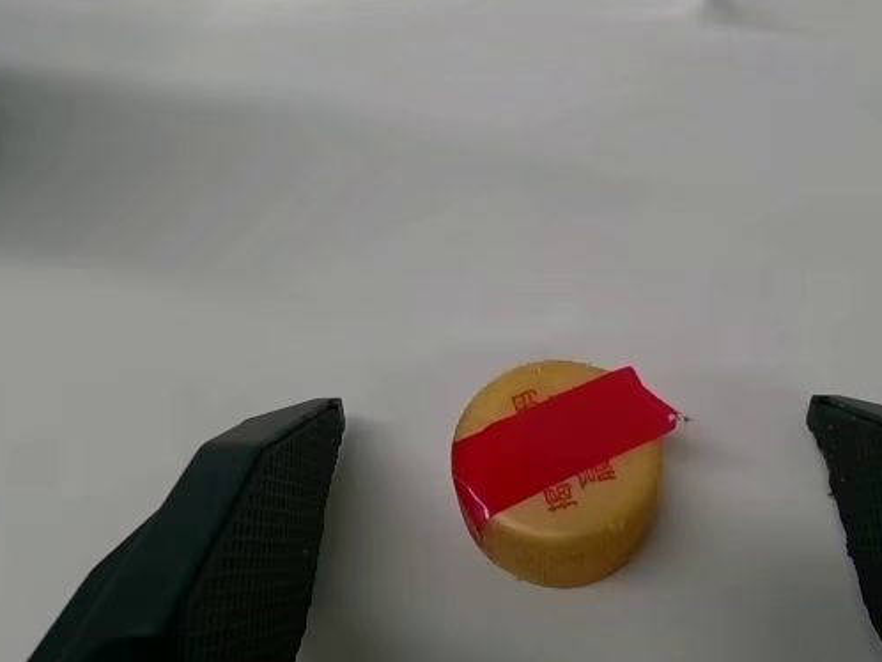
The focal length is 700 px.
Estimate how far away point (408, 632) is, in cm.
9.1
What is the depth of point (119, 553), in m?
0.063
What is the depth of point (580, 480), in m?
0.086
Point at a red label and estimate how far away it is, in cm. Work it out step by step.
Pixel: (564, 434)
Edge pixels: (461, 506), (642, 385)
Apparent span = sqrt((642 - 461)^2 + (506 - 385)^2) = 218 px
True span: about 2.8 cm
Depth = focal length * true span / apparent span = 700 * 2.8 / 218 = 9.0 cm
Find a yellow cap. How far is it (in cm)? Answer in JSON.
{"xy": [580, 530], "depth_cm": 8.3}
